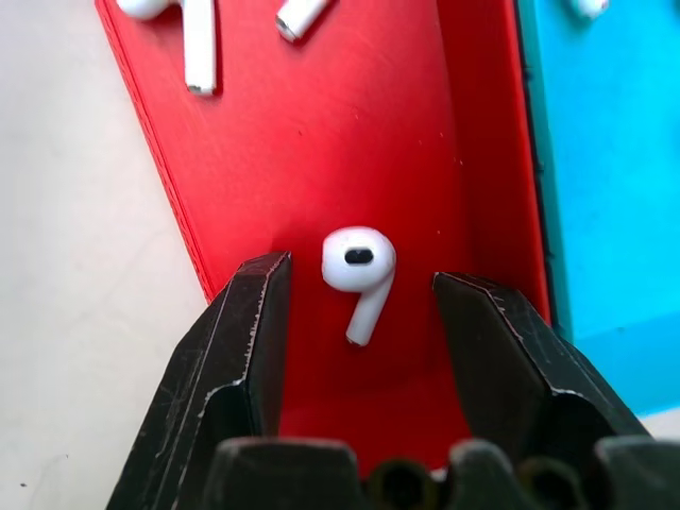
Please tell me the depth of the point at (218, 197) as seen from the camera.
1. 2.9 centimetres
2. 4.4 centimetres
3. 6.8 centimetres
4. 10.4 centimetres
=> 4
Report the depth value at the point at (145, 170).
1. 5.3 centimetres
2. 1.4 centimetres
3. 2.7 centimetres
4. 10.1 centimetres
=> 4
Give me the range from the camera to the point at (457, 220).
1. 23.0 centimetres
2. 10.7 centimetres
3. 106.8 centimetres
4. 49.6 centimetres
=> 2
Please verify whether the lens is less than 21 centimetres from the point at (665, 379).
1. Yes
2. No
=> 1
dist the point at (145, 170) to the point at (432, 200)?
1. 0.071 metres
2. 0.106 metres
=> 1
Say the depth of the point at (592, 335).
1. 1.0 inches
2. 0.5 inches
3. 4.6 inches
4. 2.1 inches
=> 3
